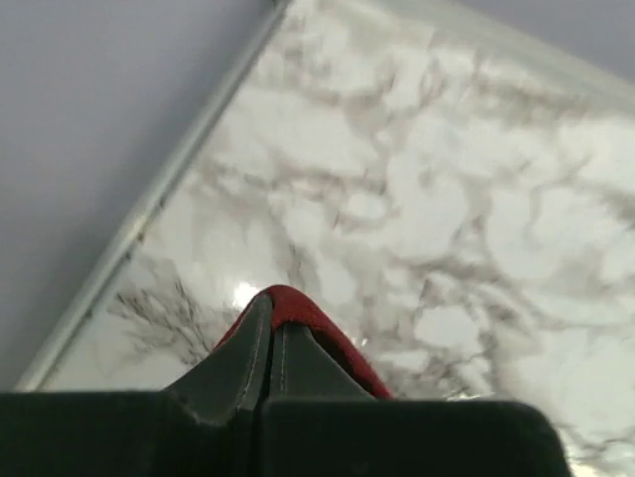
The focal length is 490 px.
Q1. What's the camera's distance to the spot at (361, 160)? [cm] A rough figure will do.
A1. That's 44 centimetres.

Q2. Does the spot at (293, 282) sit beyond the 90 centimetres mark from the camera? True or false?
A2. false

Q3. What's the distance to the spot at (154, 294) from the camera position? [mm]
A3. Approximately 415 millimetres.

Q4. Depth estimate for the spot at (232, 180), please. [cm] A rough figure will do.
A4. About 44 centimetres from the camera.

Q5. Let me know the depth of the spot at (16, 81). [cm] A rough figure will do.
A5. It's 27 centimetres away.

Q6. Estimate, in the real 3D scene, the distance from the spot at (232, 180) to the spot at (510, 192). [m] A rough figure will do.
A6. I get 0.25 metres.

